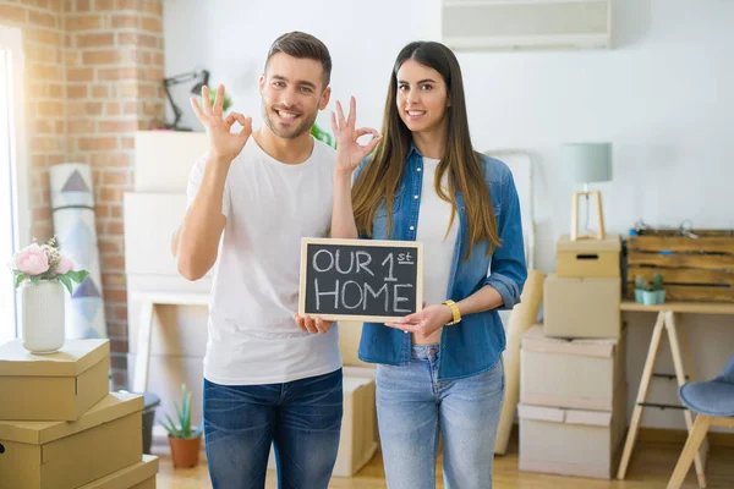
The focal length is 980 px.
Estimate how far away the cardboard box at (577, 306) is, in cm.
423.4
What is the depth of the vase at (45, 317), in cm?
287.9
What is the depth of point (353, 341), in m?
4.598
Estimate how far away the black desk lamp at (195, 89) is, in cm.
499.6
